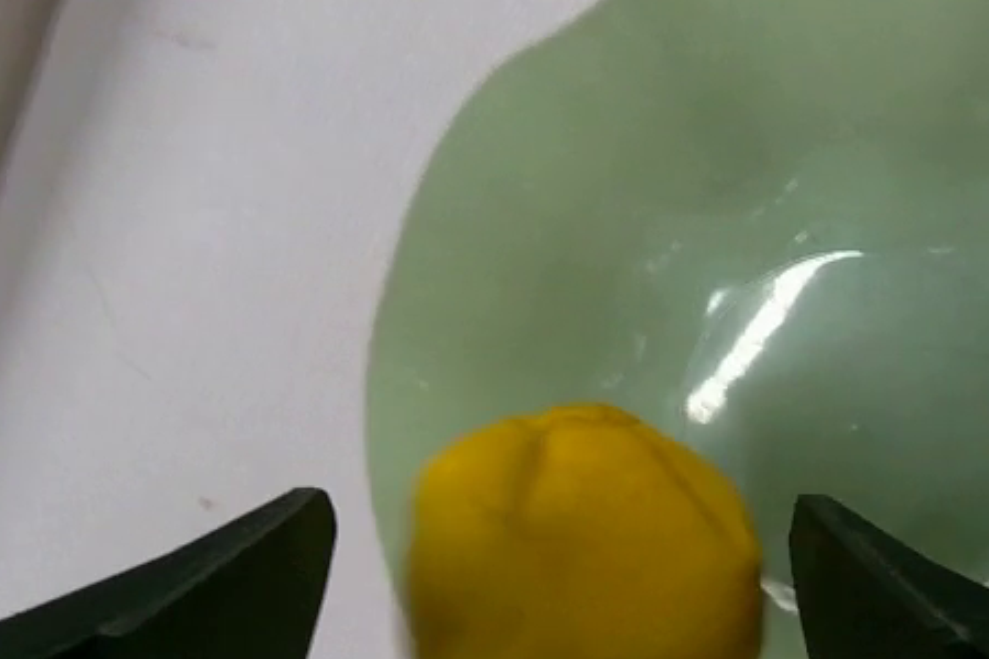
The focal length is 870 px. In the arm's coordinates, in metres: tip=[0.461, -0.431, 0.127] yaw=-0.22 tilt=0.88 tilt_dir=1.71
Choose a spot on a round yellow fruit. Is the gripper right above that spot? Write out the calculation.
Round yellow fruit: at (640, 550)
Spot straight below the gripper: (633, 481)
Error right in the picture ≈ 0.002 m
Error up in the picture ≈ -0.014 m
Picture right, in the arm's axes = (cos(yaw), sin(yaw)) = (cos(-0.22), sin(-0.22)) = (0.976, -0.218)
Picture up, in the arm's axes = (-sin(yaw), cos(yaw)) = (0.218, 0.976)
Move = error right · picture right + error up · picture up = 0.002 · (0.976, -0.218) + (-0.014) · (0.218, 0.976) = (-0.001, -0.014) m
Goal = tip + move = (0.461, -0.431) + (-0.001, -0.014) = (0.460, -0.445) m
Distance to move = √((-0.001)² + (-0.014)²) = 0.014 m
Lined up (within 0.02 m)? 0.014 < 0.02, so yes
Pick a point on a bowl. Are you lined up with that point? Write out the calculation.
Bowl: at (904, 198)
Spot straight below the gripper: (633, 481)
Error right in the picture ≈ 0.049 m
Error up in the picture ≈ 0.065 m
Picture right, in the arm's axes = (cos(yaw), sin(yaw)) = (cos(-0.22), sin(-0.22)) = (0.976, -0.218)
Picture up, in the arm's axes = (-sin(yaw), cos(yaw)) = (0.218, 0.976)
Move = error right · picture right + error up · picture up = 0.049 · (0.976, -0.218) + 0.065 · (0.218, 0.976) = (0.062, 0.053) m
Goal = tip + move = (0.461, -0.431) + (0.062, 0.053) = (0.523, -0.378) m
Distance to move = √(0.062² + 0.053²) = 0.082 m
Lined up (within 0.02 m)? 0.082 ≥ 0.02, so no
